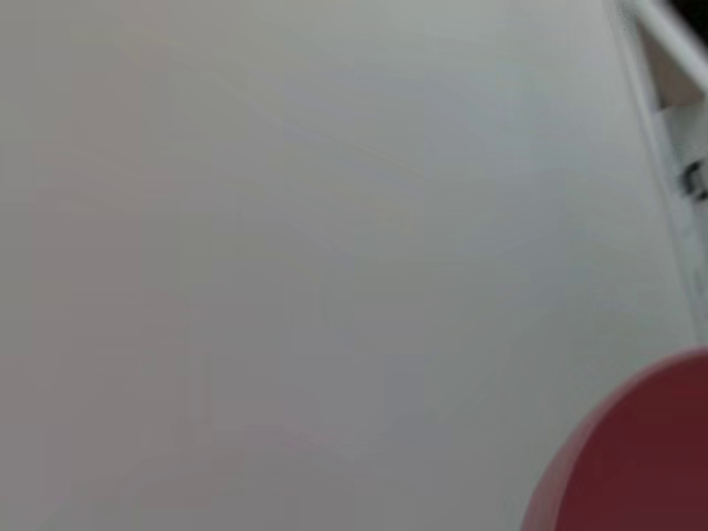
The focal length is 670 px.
the surface at (487, 71) or the surface at (383, 232) nearer to camera surface at (383, 232)
the surface at (367, 303) or the surface at (636, 125) nearer to camera surface at (367, 303)
the surface at (362, 416) or the surface at (71, 32) nearer to camera surface at (71, 32)
In this picture, how far from the camera is the surface at (582, 257)? Measure in meters. Number only. 0.955
Give the 3D distance separating the surface at (636, 125) and the surface at (487, 71). Measure in meters. Number only. 0.597
